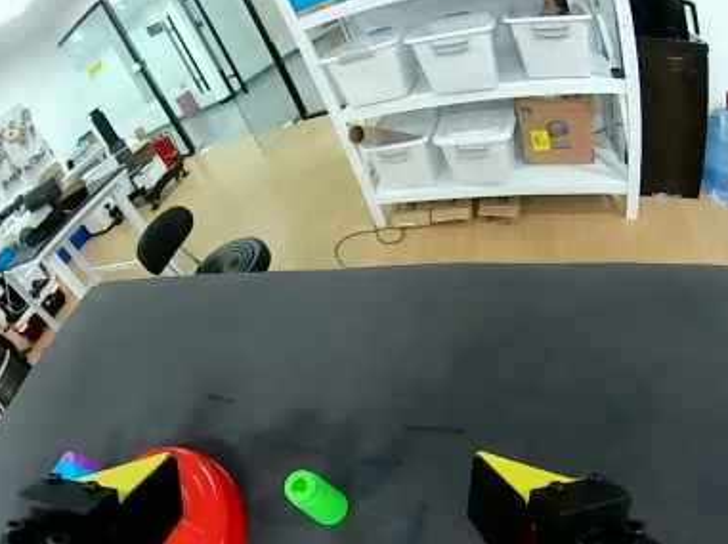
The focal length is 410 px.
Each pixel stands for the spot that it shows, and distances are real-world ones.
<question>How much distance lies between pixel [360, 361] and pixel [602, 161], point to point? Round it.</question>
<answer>Straight line: 1.5 meters.</answer>
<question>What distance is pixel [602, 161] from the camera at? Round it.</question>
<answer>1.4 meters.</answer>
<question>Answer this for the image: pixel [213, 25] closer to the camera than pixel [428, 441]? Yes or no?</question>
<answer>no</answer>
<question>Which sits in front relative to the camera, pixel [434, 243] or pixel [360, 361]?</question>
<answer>Closer: pixel [360, 361]</answer>
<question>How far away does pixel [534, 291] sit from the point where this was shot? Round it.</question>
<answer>0.3 meters, roughly.</answer>
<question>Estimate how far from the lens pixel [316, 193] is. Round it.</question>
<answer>Estimated at 2.3 meters.</answer>
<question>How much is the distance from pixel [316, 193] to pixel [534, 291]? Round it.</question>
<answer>roughly 2.1 meters</answer>
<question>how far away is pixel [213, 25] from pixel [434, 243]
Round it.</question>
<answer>That's roughly 3.2 meters.</answer>
